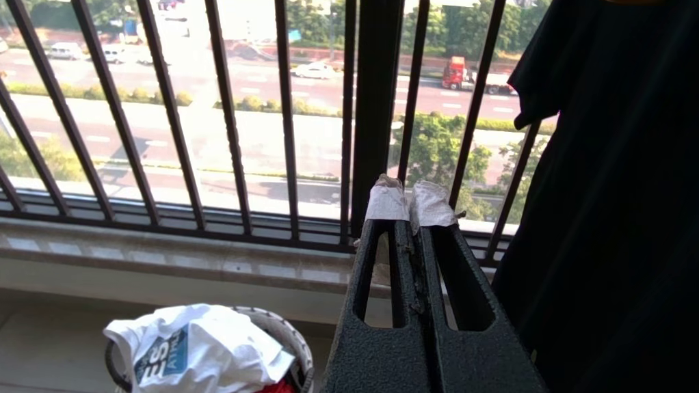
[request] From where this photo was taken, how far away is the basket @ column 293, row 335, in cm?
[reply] about 95.6 centimeters
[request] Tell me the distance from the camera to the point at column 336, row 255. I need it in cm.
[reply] about 120.5 centimeters
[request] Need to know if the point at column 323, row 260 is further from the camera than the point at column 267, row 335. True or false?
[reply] true
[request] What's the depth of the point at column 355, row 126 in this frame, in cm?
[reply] about 97.6 centimeters
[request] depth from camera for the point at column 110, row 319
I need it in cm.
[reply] about 135.2 centimeters
